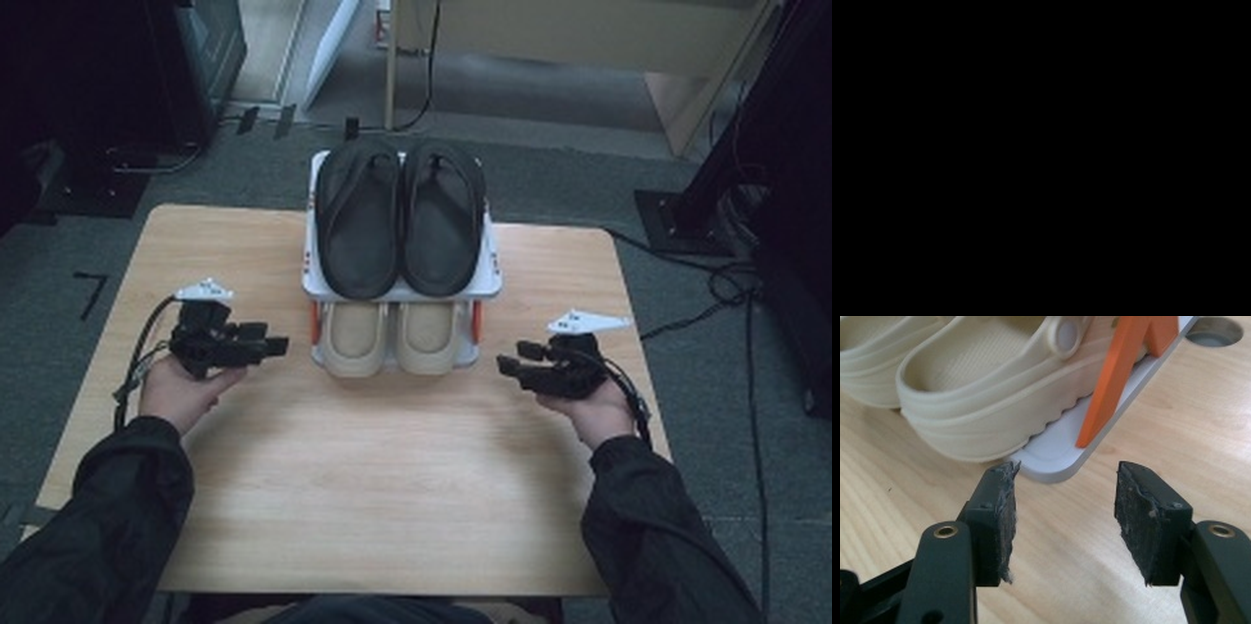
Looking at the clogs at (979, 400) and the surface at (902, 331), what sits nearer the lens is the clogs at (979, 400).
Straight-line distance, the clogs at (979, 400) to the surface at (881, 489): 0.111 meters.
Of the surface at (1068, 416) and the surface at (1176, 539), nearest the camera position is the surface at (1176, 539).
